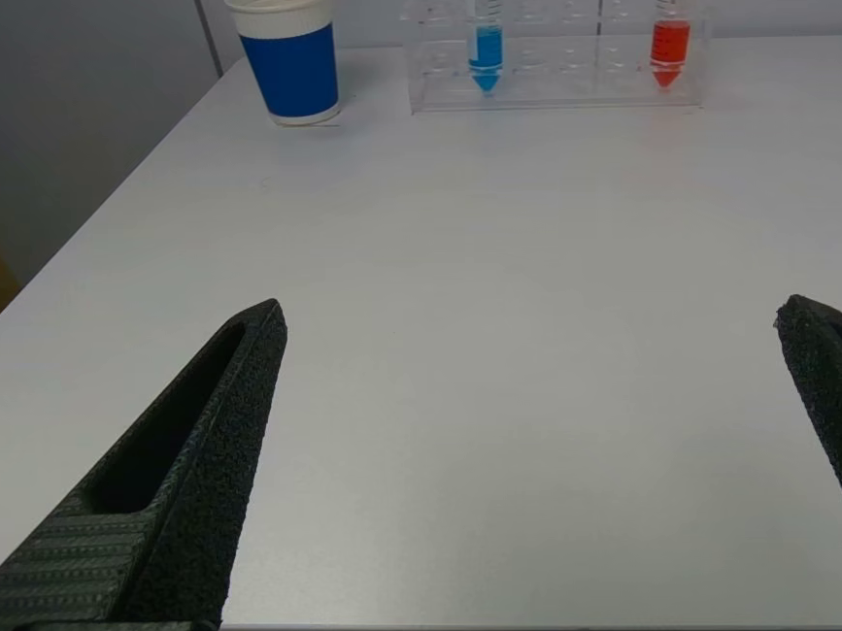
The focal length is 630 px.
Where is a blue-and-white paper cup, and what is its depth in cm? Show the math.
Location: (283, 20)
Edge pixels: (249, 59), (334, 52)
Apparent span = √((334 − 249)² + (59 − 52)²) = 85 px
True span ≈ 6.4 cm
Depth = focal length × true span / apparent span = 630 × 6.4 / 85 = 47.4 cm
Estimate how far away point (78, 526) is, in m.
0.071
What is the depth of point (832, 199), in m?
0.391
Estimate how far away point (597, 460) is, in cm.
25.4
